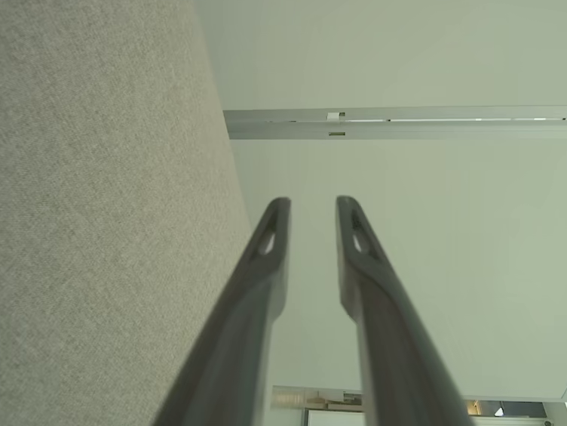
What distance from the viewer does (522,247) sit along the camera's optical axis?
859 mm

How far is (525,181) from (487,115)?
0.618 feet

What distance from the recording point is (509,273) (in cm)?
91.1

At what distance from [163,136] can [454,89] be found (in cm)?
59.6

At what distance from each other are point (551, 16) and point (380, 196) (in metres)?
0.46

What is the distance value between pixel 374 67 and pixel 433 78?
0.363 feet

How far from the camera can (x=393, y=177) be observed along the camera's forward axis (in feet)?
2.64

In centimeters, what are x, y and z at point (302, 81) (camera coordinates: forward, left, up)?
(69.3, -3.8, 25.3)

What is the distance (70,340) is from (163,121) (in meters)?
0.14

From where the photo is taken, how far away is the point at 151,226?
0.792 feet

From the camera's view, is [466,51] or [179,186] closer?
[179,186]

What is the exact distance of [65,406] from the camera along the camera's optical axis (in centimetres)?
18.2

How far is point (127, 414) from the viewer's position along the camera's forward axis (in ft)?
0.75

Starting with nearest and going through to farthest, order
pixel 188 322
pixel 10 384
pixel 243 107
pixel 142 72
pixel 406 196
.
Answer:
pixel 10 384 < pixel 142 72 < pixel 188 322 < pixel 243 107 < pixel 406 196

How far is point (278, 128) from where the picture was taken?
77.5 cm

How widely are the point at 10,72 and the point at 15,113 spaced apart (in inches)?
0.62

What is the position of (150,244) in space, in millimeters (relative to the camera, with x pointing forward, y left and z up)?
(241, 84, -20)

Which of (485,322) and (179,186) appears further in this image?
(485,322)

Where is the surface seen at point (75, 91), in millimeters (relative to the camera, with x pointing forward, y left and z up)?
(171, 96, 56)

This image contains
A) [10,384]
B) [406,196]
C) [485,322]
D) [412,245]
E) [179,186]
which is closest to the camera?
[10,384]

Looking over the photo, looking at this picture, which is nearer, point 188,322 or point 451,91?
point 188,322

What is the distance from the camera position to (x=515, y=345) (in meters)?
1.04

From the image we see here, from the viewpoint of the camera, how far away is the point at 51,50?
156 mm
